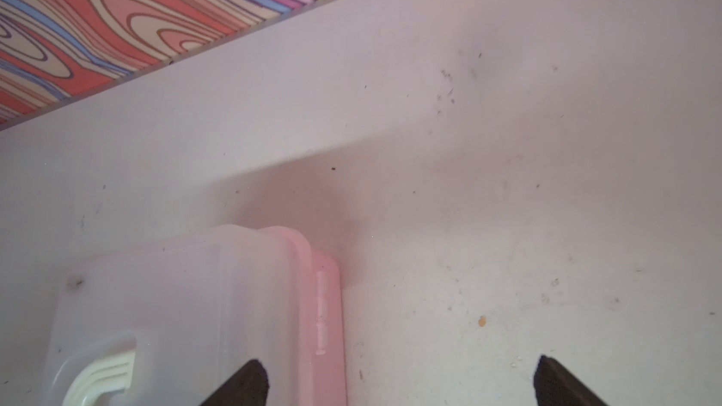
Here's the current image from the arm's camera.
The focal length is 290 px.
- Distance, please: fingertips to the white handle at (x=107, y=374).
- roughly 17.4 centimetres
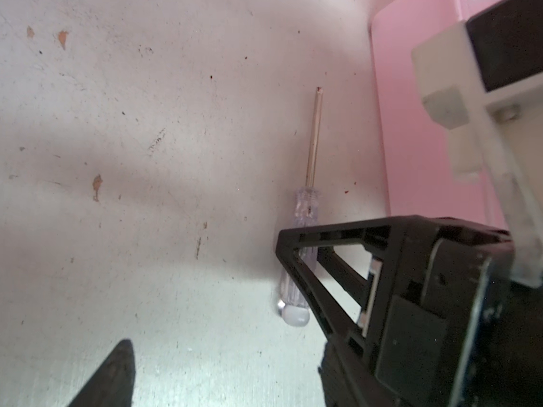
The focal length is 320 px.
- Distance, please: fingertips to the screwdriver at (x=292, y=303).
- roughly 9.5 centimetres
